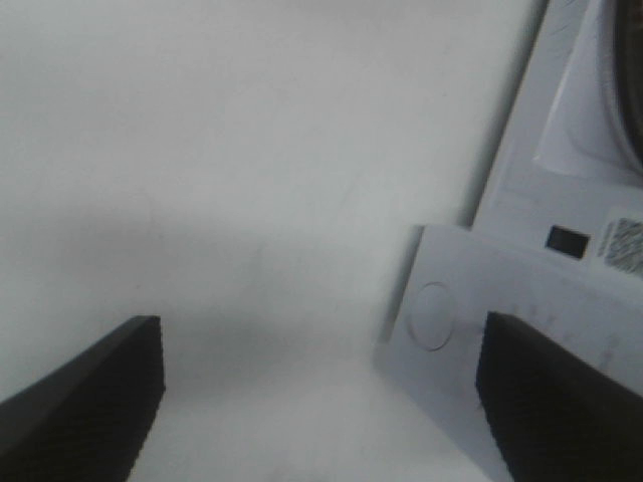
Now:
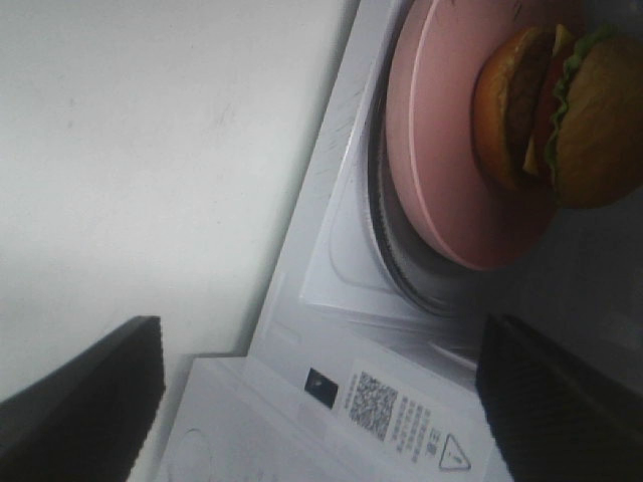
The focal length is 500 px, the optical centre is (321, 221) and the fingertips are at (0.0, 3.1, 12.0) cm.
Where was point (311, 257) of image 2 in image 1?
[548, 119]
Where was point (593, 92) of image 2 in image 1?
out of view
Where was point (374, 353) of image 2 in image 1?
[635, 199]
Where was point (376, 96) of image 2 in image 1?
out of view
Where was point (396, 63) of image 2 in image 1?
out of view
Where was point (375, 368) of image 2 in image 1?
[637, 212]
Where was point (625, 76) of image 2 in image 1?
out of view
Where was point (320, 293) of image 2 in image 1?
[555, 159]
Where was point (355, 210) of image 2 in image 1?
[594, 72]
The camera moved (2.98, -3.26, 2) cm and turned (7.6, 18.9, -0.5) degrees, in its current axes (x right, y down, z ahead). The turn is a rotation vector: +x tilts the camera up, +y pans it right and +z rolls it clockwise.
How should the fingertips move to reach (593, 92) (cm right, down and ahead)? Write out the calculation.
Same point in image 1: out of view, so can't triangulate
Estimated depth: about 27.5 cm
Right of the camera: about 14.7 cm
Down from the camera: about -7.0 cm
Offset = (right, down, depth) - fingertips = (14.7, -7.0, 27.5) - (0.0, 3.1, 12.0) = (14.7, -10.1, 15.5) cm
Would closing now pinch that exact spot? no
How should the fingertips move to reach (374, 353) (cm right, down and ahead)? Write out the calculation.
Same point in image 1: (635, 199)
Lens distortion: small
Corrected for the turn = (635, 199) rotated by (-7.6, -18.9, 0.5) degrees = (439, 266)
Shift in y = 266 - 353 = -87 px
Pixels from centre = 266 - 221 = 45 px
Depth = (focal length * move down - pixels from centre * move ahead) / shift = (500 * (-3.26) - 45 * 2) / (-87) = (-1630 - 90) / (-87) = -1720 / (-87) = 19.8 cm
Right of the camera = (x - centre x) * depth / focal length = (374 - 321) * 19.8 / 500 = 2.1 cm
Down from the camera = (y - centre y) * depth / focal length = (353 - 221) * 19.8 / 500 = 5.2 cm
Offset = (right, down, depth) - fingertips = (2.1, 5.2, 19.8) - (0.0, 3.1, 12.0) = (2.1, 2.1, 7.8) cm
Would closing now pinch that exact spot? no
